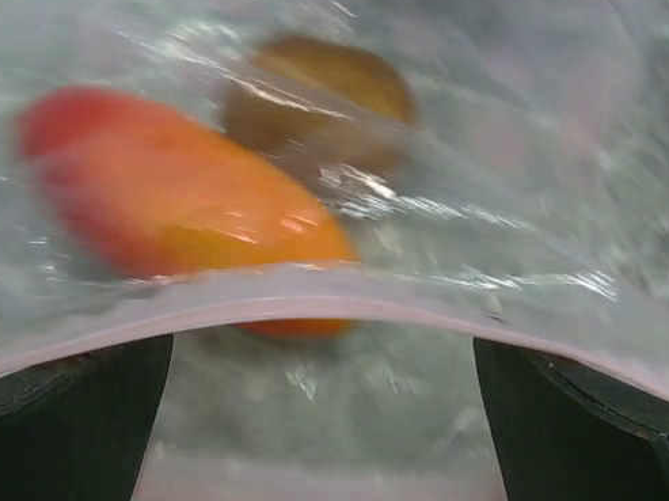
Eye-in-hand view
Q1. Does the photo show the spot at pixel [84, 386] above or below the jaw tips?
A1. Below.

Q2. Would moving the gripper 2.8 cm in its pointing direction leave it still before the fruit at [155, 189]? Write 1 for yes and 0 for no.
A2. 1

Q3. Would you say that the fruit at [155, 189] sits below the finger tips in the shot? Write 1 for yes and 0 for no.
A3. 0.

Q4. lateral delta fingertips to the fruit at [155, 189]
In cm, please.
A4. 5 cm to the left.

